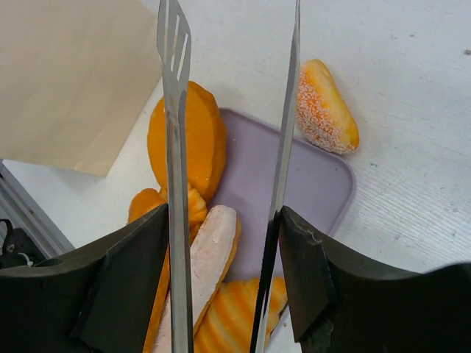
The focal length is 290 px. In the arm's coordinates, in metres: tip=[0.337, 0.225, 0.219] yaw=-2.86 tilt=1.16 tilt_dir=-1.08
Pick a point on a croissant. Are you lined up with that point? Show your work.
Croissant: pixel (224, 331)
Spot straight below the gripper: (308, 231)
Offset right in the picture ≈ -0.082 m
Offset up in the picture ≈ -0.103 m
Picture right, in the arm's axes = (cos(yaw), sin(yaw)) = (cos(-2.86), sin(-2.86)) = (-0.961, -0.278)
Picture up, in the arm's axes = (-sin(yaw), cos(yaw)) = (0.278, -0.961)
Move = offset right × picture right + offset up × picture up = -0.082 × (-0.961, -0.278) + (-0.103) × (0.278, -0.961) = (0.050, 0.122) m
Target = tip + move = (0.337, 0.225) + (0.050, 0.122) = (0.387, 0.347) m
Length of the move = √(0.050² + 0.122²) = 0.132 m
Lined up (within 0.02 m)? 0.132 ≥ 0.02, so no
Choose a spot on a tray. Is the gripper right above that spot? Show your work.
Tray: pixel (321, 185)
Spot straight below the gripper: (308, 231)
Offset right in the picture ≈ 0.018 m
Offset up in the picture ≈ 0.051 m
Picture right, in the arm's axes = (cos(yaw), sin(yaw)) = (cos(-2.86), sin(-2.86)) = (-0.961, -0.278)
Picture up, in the arm's axes = (-sin(yaw), cos(yaw)) = (0.278, -0.961)
Move = offset right × picture right + offset up × picture up = 0.018 × (-0.961, -0.278) + 0.051 × (0.278, -0.961) = (-0.003, -0.054) m
Target = tip + move = (0.337, 0.225) + (-0.003, -0.054) = (0.334, 0.171) m
Length of the move = √((-0.003)² + (-0.054)²) = 0.054 m
Lined up (within 0.02 m)? 0.054 ≥ 0.02, so no
